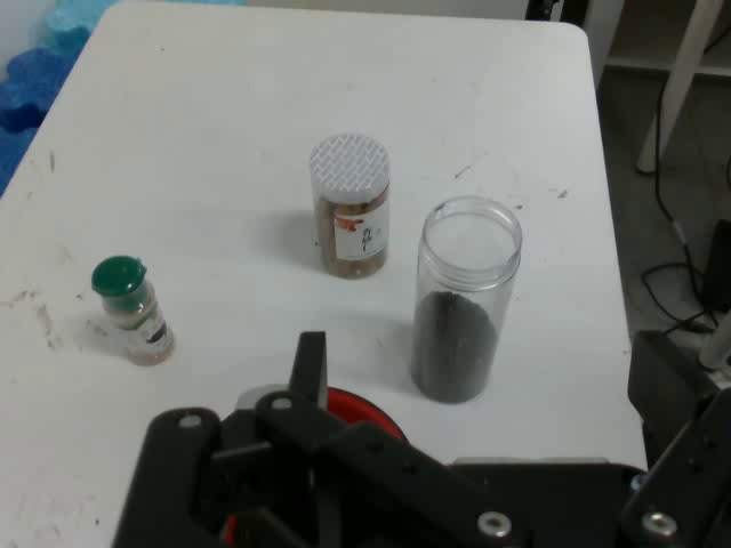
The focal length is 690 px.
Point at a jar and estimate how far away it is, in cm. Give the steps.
Pixel: (471, 242)
Opposite edges: (417, 289), (507, 309)
Span in the image = √((507 - 417)² + (309 - 289)²) = 92 px
Actual span ≈ 6.1 cm
Depth = focal length · actual span / span in the image = 690 · 6.1 / 92 = 45.8 cm
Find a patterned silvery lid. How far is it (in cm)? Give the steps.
Pixel: (348, 164)
Opposite edges: (311, 168), (388, 168)
Span in the image = 388 - 311 = 77 px
Actual span ≈ 6.0 cm
Depth = focal length · actual span / span in the image = 690 · 6.0 / 77 = 53.8 cm
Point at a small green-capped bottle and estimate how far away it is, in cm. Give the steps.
Pixel: (118, 279)
Opposite edges: (112, 321), (155, 299)
Span in the image = √((155 - 112)² + (321 - 299)²) = 48 px
Actual span ≈ 3.5 cm
Depth = focal length · actual span / span in the image = 690 · 3.5 / 48 = 50.3 cm
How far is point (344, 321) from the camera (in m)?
0.594
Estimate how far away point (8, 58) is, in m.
1.066
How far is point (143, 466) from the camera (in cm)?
11.5
